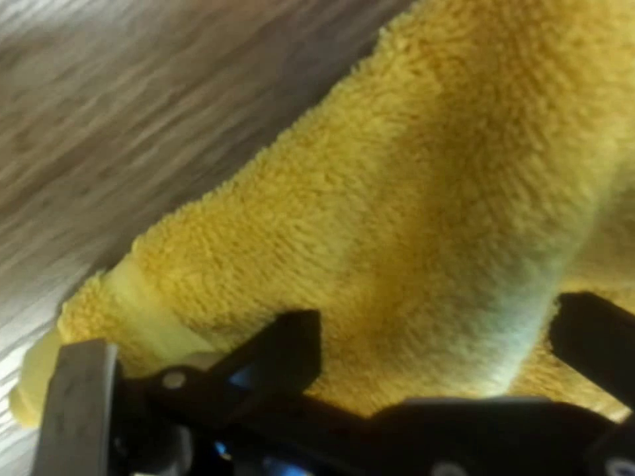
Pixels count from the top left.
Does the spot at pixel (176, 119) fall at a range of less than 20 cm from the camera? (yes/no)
Yes.
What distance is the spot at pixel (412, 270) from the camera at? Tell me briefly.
12.3 cm.
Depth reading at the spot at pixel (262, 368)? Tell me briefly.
Its depth is about 11.0 cm.
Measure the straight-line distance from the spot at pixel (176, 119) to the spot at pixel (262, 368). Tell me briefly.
Somewhere around 6.6 cm.
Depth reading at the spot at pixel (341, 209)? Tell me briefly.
About 11.9 cm.
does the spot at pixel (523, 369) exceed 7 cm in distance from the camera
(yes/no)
Yes.
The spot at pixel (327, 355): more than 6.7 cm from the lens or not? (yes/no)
Yes.
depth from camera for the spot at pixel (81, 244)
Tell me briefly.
Looks like 13.9 cm.
